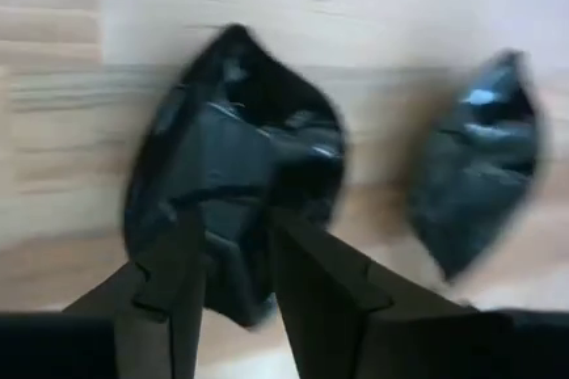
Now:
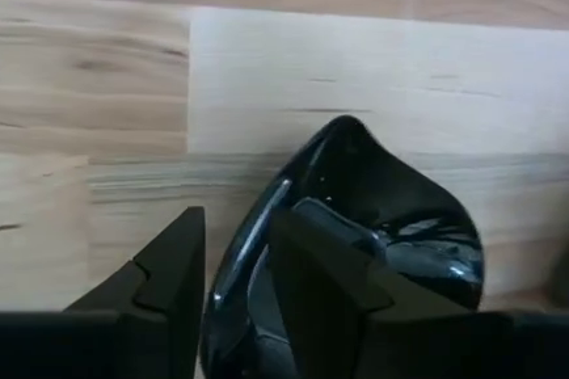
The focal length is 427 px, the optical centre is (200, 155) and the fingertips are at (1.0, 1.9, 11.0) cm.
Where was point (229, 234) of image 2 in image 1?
[140, 138]
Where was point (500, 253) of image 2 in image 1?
[361, 151]
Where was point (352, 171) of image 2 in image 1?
[242, 77]
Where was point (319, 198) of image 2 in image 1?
[216, 102]
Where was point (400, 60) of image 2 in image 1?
out of view
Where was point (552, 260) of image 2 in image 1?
[401, 156]
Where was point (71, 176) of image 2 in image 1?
out of view
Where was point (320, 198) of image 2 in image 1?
[218, 102]
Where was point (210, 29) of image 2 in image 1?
out of view
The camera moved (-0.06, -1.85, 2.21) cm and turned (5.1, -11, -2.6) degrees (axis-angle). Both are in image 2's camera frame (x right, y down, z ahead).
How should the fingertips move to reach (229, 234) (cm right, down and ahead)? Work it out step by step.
Same point in image 1: (140, 138)
Lens distortion: small
Without the rotation = (140, 138) rotated by (-5.1, 11, 2.6) degrees = (222, 175)
Shift in y = 175 − 234 = -59 px
Pixels from centre = 175 − 155 = 20 px
Depth = (focal length × move down − pixels from centre × move ahead) ÷ shift = (427 × (-1.85) − 20 × 2.21) ÷ (-59) = (-789.95 − 44.2) ÷ (-59) = -834.15 ÷ (-59) = 14.1 cm
Right of the camera = (x − centre x) × depth ÷ focal length = (229 − 200) × 14.1 ÷ 427 = 1.0 cm
Down from the camera = (y − centre y) × depth ÷ focal length = (234 − 155) × 14.1 ÷ 427 = 2.6 cm
Offset = (right, down, depth) − fingertips = (1.0, 2.6, 14.1) − (1.0, 1.9, 11.0) = (0.0, 0.7, 3.1) cm
If I closed now, would that point be between the fingertips? no
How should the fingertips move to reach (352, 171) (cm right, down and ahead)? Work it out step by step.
Same point in image 1: (242, 77)
Lens distortion: small
Without the rotation = (242, 77) rotated by (-5.1, 11, 2.6) degrees = (329, 118)
Shift in y = 118 − 171 = -53 px
Pixels from centre = 118 − 155 = -37 px
Depth = (focal length × move down − pixels from centre × move ahead) ÷ shift = (427 × (-1.85) − (-37) × 2.21) ÷ (-53) = (-789.95 − (-81.77)) ÷ (-53) = -708.18 ÷ (-53) = 13.4 cm
Right of the camera = (x − centre x) × depth ÷ focal length = (352 − 200) × 13.4 ÷ 427 = 4.8 cm
Down from the camera = (y − centre y) × depth ÷ focal length = (171 − 155) × 13.4 ÷ 427 = 0.5 cm
Offset = (right, down, depth) − fingertips = (4.8, 0.5, 13.4) − (1.0, 1.9, 11.0) = (3.8, -1.4, 2.4) cm
If I closed now, would that point be between the fingertips? no
